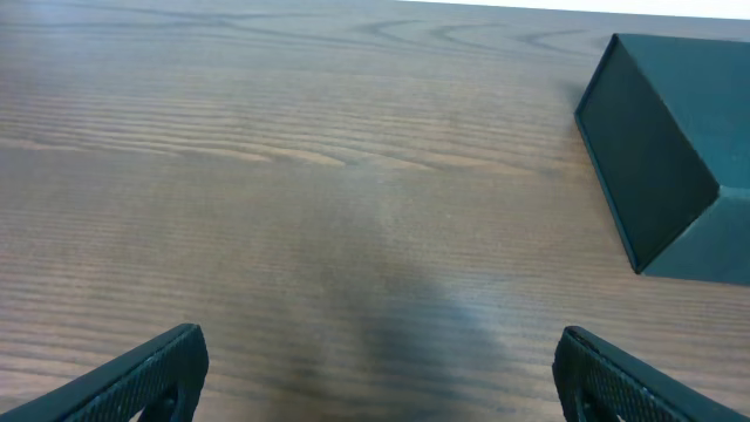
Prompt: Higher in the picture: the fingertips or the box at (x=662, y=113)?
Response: In the picture, the box at (x=662, y=113) appears higher than the fingertips.

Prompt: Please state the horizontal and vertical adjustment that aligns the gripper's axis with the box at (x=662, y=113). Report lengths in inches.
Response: Shift 7.2 in to the right and 0.9 in up.

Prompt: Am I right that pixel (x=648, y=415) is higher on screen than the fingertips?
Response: No.

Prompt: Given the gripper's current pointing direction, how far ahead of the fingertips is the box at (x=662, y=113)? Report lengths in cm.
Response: 17.6 cm.

